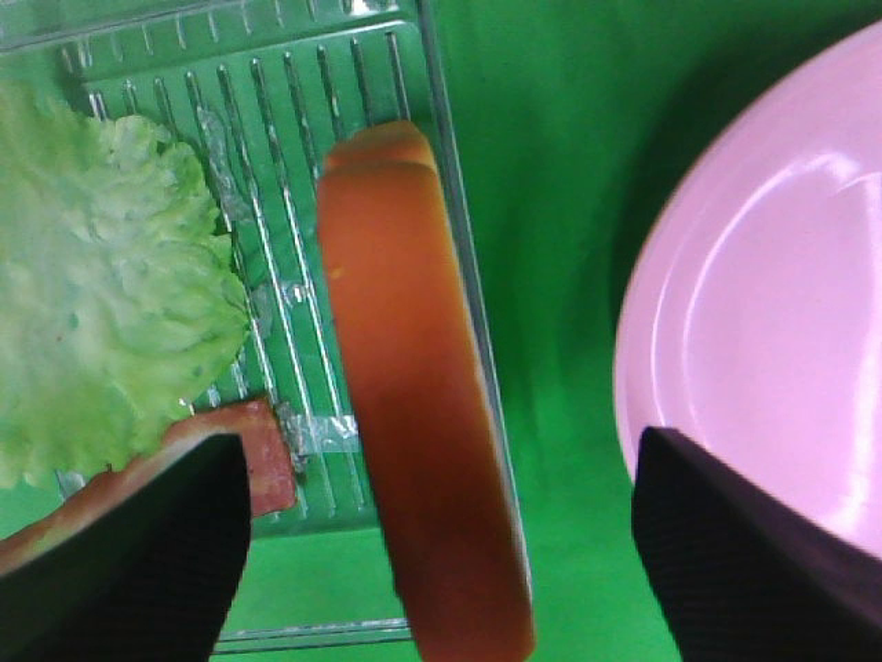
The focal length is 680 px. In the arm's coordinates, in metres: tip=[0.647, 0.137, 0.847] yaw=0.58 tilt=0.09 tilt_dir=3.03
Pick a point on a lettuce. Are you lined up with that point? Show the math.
Lettuce: at (124, 317)
Spot straight below the gripper: (437, 479)
Gap right in the picture ≈ -0.107 m
Gap up in the picture ≈ -0.008 m, after correcting for the viewing angle (in raw pixels, the point is above the landing spot)
Picture right, in the arm's axes = (cos(yaw), sin(yaw)) = (cos(0.58), sin(0.58)) = (0.836, 0.548)
Picture up, in the arm's axes = (-sin(yaw), cos(yaw)) = (-0.548, 0.836)
Move = gap right * picture right + gap up * picture up = -0.107 * (0.836, 0.548) + (-0.008) * (-0.548, 0.836) = (-0.085, -0.065) m
Goal = tip + move = (0.647, 0.137) + (-0.085, -0.065) = (0.562, 0.072) m
Distance to move = sqrt((-0.085)^2 + (-0.065)^2) = 0.107 m
Lined up (within 0.02 m)? 0.107 >= 0.02, so no
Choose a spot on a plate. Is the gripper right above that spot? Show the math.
Plate: at (749, 345)
Spot straight below the gripper: (437, 479)
Gap right in the picture ≈ 0.095 m
Gap up in the picture ≈ -0.011 m, after correcting for the viewing angle (in raw pixels, the point is above the landing spot)
Picture right, in the arm's axes = (cos(yaw), sin(yaw)) = (cos(0.58), sin(0.58)) = (0.836, 0.548)
Picture up, in the arm's axes = (-sin(yaw), cos(yaw)) = (-0.548, 0.836)
Move = gap right * picture right + gap up * picture up = 0.095 * (0.836, 0.548) + (-0.011) * (-0.548, 0.836) = (0.085, 0.043) m
Goal = tip + move = (0.647, 0.137) + (0.085, 0.043) = (0.732, 0.180) m
Distance to move = sqrt(0.085^2 + 0.043^2) = 0.095 m
Lined up (within 0.02 m)? 0.095 >= 0.02, so no
